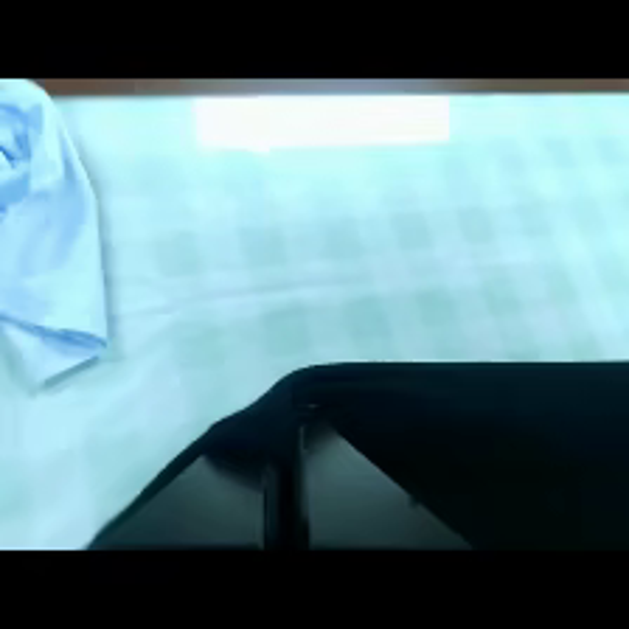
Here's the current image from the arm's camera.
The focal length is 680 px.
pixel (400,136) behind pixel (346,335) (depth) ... 97 mm.
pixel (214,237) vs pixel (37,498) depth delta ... 107 mm.
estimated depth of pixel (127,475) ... 476 mm.
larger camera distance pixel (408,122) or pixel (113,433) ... Pixel (408,122).
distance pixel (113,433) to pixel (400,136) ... 392 mm.
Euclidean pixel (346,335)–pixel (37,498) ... 265 mm.
